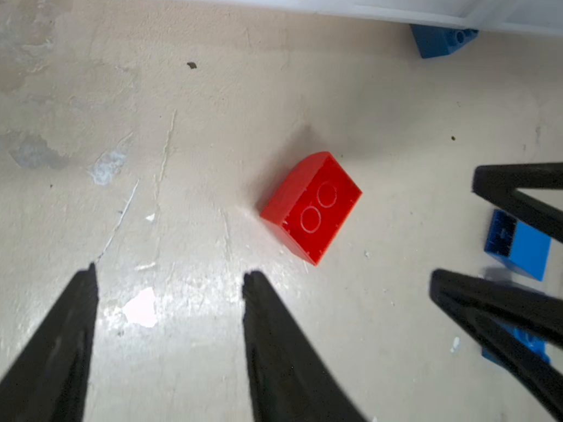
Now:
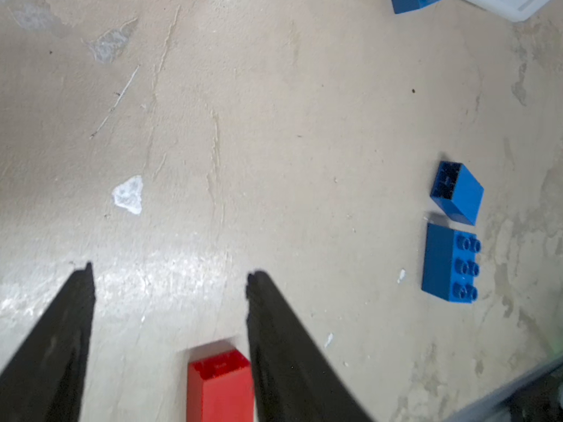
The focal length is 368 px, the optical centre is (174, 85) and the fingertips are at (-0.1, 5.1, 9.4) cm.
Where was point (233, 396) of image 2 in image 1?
out of view
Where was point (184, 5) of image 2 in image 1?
[180, 107]
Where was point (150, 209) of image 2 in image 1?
[163, 320]
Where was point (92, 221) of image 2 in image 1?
[106, 340]
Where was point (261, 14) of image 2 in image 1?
[265, 97]
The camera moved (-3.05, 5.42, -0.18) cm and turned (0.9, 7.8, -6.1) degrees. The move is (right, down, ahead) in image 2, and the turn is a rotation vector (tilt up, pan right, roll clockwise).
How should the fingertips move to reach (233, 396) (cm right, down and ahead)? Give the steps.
In image 1: out of view, so can't triangulate
Depth by eye ≈ 18.1 cm
Right of the camera ≈ 2.9 cm
Down from the camera ≈ 14.4 cm
Offset = (right, down, depth) - fingertips = (2.9, 14.4, 18.1) - (-0.1, 5.1, 9.4) = (3.0, 9.3, 8.7) cm
Between the fingers? no
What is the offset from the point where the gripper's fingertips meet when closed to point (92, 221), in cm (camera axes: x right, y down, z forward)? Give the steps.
In image 1: (106, 340)
Lens distortion: small
With the camera's turn undone = (106, 340) rotated by (-0.9, -7.8, 6.1) degrees = (23, 347)
Shift in y = 347 - 221 = 126 px
Pixels from centre = 347 - 85 = 262 px
Depth = (focal length × move down - pixels from centre × move ahead) / shift = (368 × 5.42 - 262 × (-0.18)) / 126 = (1994.56 - (-47.16)) / 126 = 2041.72 / 126 = 16.2 cm
Right of the camera ≈ -3.6 cm
Down from the camera ≈ 5.6 cm
Offset = (right, down, depth) - fingertips = (-3.6, 5.6, 16.2) - (-0.1, 5.1, 9.4) = (-3.5, 0.5, 6.8) cm
Between the fingers? no
